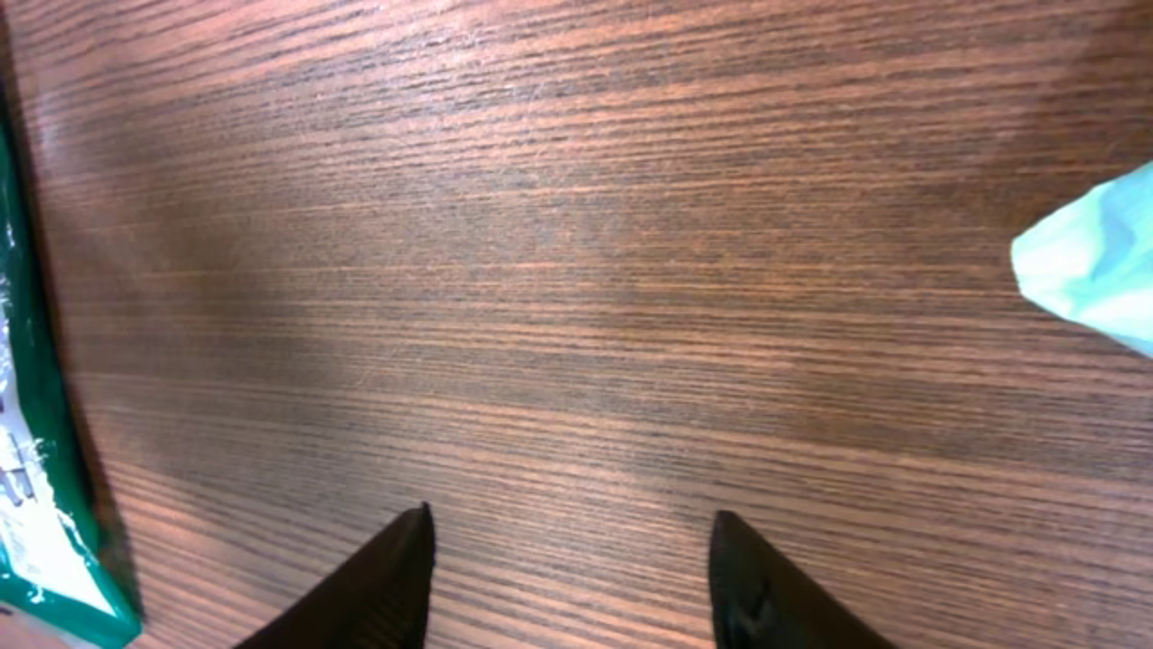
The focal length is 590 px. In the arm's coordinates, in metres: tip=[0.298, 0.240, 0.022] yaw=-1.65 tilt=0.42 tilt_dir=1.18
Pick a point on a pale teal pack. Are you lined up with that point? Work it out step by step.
Pale teal pack: at (1083, 255)
Going straight down, the gripper lands at: (632, 443)
Error right in the picture: about 0.061 m
Error up in the picture: about 0.049 m
Picture right, in the arm's axes = (cos(yaw), sin(yaw)) = (cos(-1.65), sin(-1.65)) = (-0.079, -0.997)
Picture up, in the arm's axes = (-sin(yaw), cos(yaw)) = (0.997, -0.079)
Move = error right * picture right + error up * picture up = 0.061 * (-0.079, -0.997) + 0.049 * (0.997, -0.079) = (0.044, -0.065) m
Goal = tip + move = (0.298, 0.240) + (0.044, -0.065) = (0.342, 0.175) m
Length of the move = sqrt(0.044^2 + (-0.065)^2) = 0.078 m
Lined up (within 0.02 m)? 0.078 >= 0.02, so no
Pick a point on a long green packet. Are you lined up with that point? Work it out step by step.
Long green packet: at (58, 585)
Going straight down, the gripper lands at: (632, 443)
Error right in the picture: about -0.249 m
Error up in the picture: about -0.118 m
Picture right, in the arm's axes = (cos(yaw), sin(yaw)) = (cos(-1.65), sin(-1.65)) = (-0.079, -0.997)
Picture up, in the arm's axes = (-sin(yaw), cos(yaw)) = (0.997, -0.079)
Move = error right * picture right + error up * picture up = -0.249 * (-0.079, -0.997) + (-0.118) * (0.997, -0.079) = (-0.098, 0.258) m
Goal = tip + move = (0.298, 0.240) + (-0.098, 0.258) = (0.200, 0.498) m
Length of the move = sqrt((-0.098)^2 + 0.258^2) = 0.276 m
Lined up (within 0.02 m)? 0.276 >= 0.02, so no
